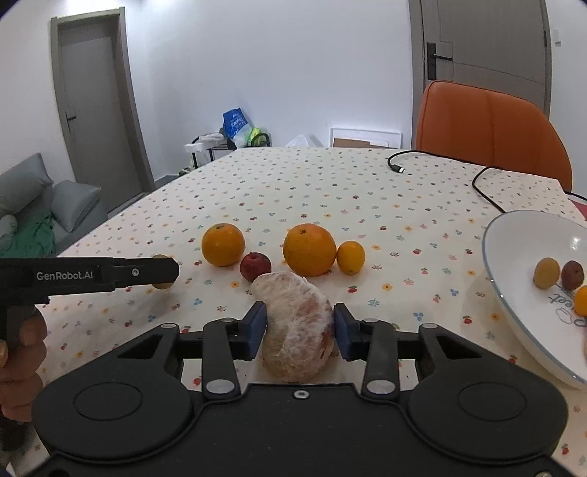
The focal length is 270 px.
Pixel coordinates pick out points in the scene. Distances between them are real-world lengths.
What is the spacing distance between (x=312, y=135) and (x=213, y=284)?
1769 mm

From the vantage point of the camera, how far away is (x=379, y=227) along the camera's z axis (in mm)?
270

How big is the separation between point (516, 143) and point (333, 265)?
0.641 meters

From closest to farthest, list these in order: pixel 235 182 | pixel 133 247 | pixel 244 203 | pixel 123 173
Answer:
pixel 133 247 → pixel 244 203 → pixel 235 182 → pixel 123 173

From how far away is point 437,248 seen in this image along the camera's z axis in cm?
23.3

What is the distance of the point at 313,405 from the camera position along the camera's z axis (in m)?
0.052

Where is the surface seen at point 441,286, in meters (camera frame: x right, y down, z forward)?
(0.110, 0.034, 0.194)

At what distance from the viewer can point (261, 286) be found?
0.492 ft

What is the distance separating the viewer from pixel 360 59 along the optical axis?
138.2 cm

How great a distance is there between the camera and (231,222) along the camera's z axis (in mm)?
309

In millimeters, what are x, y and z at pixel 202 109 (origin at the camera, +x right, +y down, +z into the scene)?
(-849, -1142, 2033)

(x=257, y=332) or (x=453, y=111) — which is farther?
(x=453, y=111)

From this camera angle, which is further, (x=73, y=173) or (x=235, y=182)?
(x=73, y=173)

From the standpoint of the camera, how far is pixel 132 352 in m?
0.069

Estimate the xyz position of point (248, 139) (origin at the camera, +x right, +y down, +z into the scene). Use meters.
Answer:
(-0.385, -0.745, 1.846)

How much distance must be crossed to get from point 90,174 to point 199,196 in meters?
2.440

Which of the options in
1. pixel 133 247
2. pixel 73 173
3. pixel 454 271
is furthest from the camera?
pixel 73 173

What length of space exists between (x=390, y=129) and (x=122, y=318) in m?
1.729

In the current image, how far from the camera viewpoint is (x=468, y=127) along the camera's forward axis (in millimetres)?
505

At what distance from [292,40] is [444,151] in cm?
155.4

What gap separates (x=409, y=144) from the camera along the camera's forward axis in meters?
1.553

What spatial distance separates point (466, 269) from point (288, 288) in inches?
6.44

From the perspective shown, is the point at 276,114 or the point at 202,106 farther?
the point at 202,106
